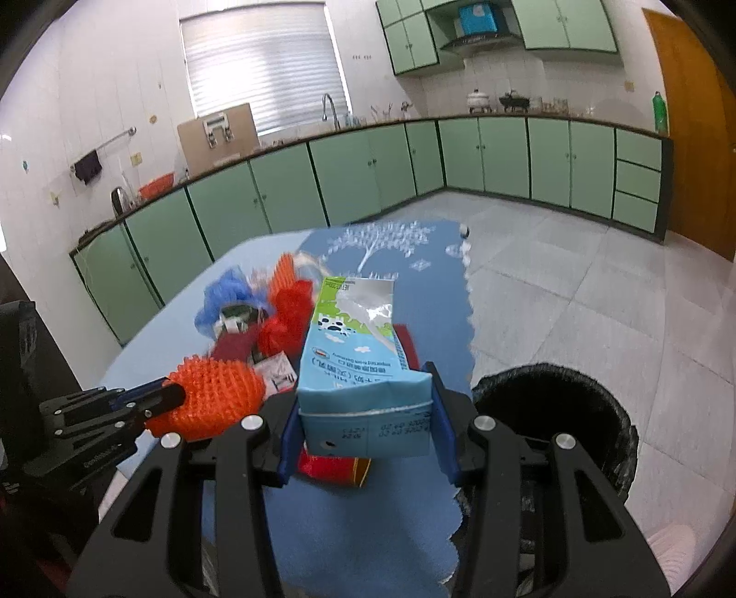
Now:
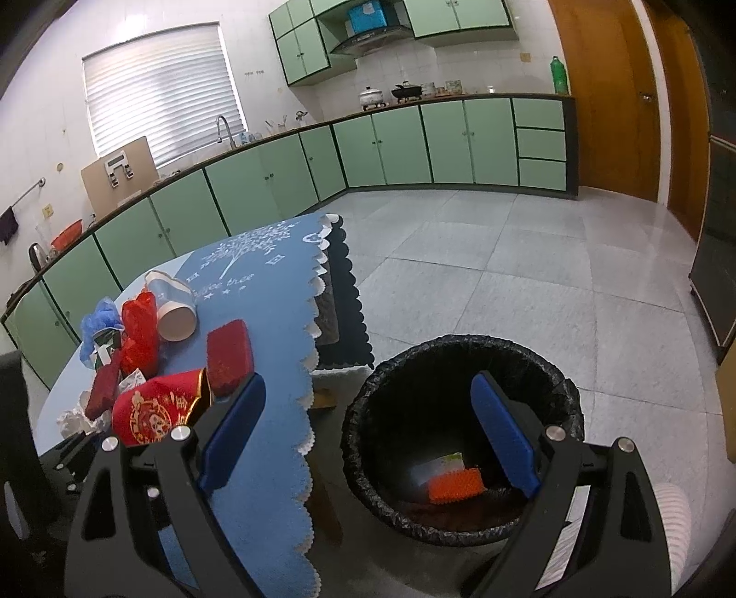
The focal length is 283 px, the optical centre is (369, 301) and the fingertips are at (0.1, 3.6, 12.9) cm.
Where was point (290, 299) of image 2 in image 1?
[447, 311]
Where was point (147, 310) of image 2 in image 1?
[308, 299]
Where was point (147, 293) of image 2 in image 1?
[309, 281]
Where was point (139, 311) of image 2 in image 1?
[300, 299]
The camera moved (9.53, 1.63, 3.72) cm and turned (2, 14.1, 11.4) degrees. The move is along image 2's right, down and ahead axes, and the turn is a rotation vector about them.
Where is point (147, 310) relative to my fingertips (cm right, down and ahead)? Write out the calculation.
Same point in image 1: (308, 299)
Lens distortion: too large to triangulate
Depth ≈ 21.0 cm
Right of the camera ≈ -21.3 cm
Down from the camera ≈ 0.9 cm
From the fingertips = (right, down, depth) − fingertips = (-21.3, 0.9, 21.0) − (0.1, 3.6, 12.9) = (-21.4, -2.7, 8.1) cm
Between the fingers? no
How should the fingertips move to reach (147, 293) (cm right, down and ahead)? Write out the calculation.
Same point in image 1: (309, 281)
Lens distortion: too large to triangulate
Depth ≈ 22.2 cm
Right of the camera ≈ -22.5 cm
Down from the camera ≈ -0.8 cm
From the fingertips = (right, down, depth) − fingertips = (-22.5, -0.8, 22.2) − (0.1, 3.6, 12.9) = (-22.6, -4.4, 9.3) cm
Between the fingers? no
